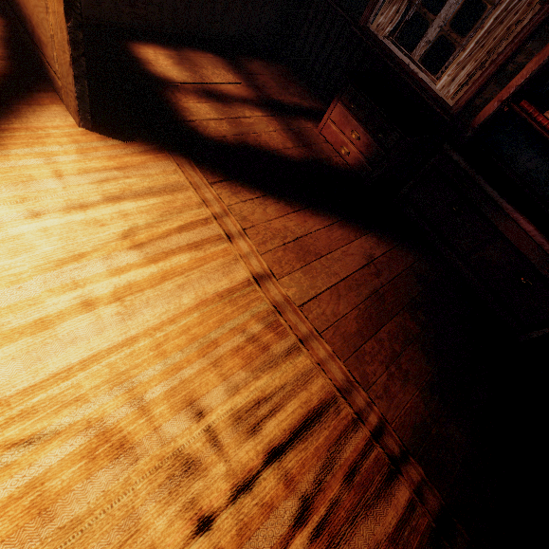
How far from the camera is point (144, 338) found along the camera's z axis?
164 centimetres

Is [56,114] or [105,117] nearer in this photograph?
[56,114]

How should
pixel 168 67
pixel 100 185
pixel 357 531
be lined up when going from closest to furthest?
pixel 357 531 < pixel 100 185 < pixel 168 67

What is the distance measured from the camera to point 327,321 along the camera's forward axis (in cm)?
223

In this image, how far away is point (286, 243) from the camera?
2.48 meters

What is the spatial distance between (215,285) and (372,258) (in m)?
1.54

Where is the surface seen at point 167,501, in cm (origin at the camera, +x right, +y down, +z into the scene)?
(-47, 99, 133)

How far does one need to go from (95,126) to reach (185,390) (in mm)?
2022

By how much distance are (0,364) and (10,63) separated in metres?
2.30

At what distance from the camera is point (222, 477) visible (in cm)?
146

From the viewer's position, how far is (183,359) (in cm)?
166

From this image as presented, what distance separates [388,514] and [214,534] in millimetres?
967

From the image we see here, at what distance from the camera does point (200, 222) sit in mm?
2195

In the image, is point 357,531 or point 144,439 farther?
point 357,531

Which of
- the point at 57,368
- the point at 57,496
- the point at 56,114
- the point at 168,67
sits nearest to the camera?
the point at 57,496

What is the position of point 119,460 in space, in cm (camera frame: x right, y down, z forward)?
(-68, 82, 134)

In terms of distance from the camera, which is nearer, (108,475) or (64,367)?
(108,475)

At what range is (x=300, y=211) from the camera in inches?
108

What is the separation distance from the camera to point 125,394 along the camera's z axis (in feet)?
4.84

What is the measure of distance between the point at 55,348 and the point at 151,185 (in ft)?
4.07

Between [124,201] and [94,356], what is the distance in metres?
1.04

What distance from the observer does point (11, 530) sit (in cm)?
112

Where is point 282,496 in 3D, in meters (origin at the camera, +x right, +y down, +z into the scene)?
(0.04, 1.11, 1.52)
